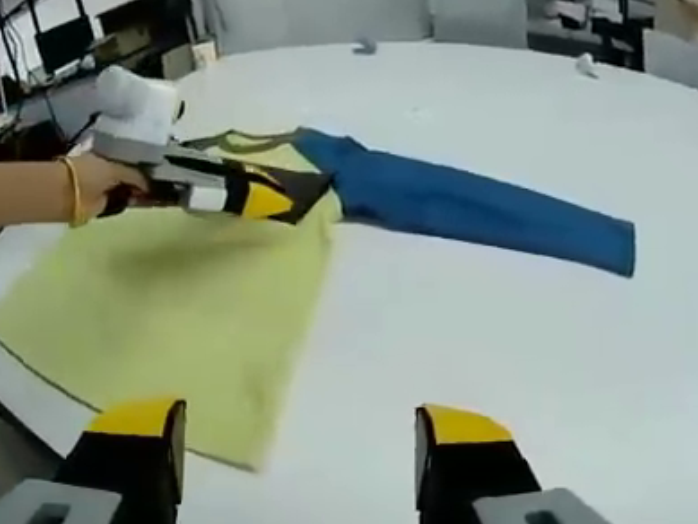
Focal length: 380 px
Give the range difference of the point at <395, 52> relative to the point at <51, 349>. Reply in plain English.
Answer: Subtracting the depth of the point at <51, 349> from that of the point at <395, 52> gives 638 mm.
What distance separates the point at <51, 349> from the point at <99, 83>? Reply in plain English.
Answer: The straight-line distance between the point at <51, 349> and the point at <99, 83> is 238 mm.
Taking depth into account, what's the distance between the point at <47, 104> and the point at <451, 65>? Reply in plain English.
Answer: The distance separating the point at <47, 104> and the point at <451, 65> is roughly 2584 mm.
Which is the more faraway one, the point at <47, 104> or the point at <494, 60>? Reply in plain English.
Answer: As for the point at <47, 104> and the point at <494, 60>, the farther away is the point at <47, 104>.
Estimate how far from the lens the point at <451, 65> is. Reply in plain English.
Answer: The point at <451, 65> has a depth from the camera of 778 mm.
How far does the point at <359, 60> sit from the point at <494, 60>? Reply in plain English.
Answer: A straight line from the point at <494, 60> to the point at <359, 60> would be 350 mm long.
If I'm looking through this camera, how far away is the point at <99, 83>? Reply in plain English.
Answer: Relative to the camera, the point at <99, 83> sits at a depth of 222 mm.
